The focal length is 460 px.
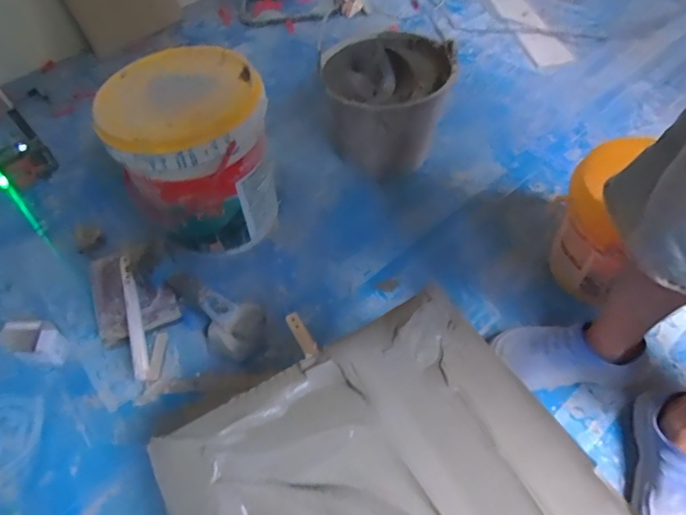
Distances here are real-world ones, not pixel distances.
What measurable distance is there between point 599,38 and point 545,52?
6.85 inches

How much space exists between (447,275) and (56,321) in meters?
0.813

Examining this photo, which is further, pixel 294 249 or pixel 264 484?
pixel 294 249

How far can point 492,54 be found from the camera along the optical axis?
1.442 meters

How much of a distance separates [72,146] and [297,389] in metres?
1.257

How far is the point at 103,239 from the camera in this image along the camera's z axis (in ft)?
3.499

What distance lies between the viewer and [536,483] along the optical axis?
40.4 cm

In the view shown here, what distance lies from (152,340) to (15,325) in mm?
241

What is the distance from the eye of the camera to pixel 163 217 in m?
0.895

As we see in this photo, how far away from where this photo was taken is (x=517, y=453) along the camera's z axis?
1.383 feet

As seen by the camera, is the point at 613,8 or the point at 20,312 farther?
the point at 613,8

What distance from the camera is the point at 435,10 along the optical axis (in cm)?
161.5

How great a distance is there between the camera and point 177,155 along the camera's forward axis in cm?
76.1

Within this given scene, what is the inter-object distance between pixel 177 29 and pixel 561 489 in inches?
68.37

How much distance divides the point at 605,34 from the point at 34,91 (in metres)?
1.769

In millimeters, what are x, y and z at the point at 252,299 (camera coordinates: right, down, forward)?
(-184, 86, 932)

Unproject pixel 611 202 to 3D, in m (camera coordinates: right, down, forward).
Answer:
(0.354, -0.072, 0.623)

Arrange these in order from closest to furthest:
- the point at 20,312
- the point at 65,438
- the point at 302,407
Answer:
the point at 302,407
the point at 65,438
the point at 20,312

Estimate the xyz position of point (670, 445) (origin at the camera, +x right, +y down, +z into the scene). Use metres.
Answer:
(0.465, 0.267, 0.671)

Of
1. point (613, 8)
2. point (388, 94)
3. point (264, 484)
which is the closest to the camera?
point (264, 484)

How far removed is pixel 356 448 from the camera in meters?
0.422

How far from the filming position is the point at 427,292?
515 millimetres

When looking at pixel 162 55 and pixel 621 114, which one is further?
pixel 621 114
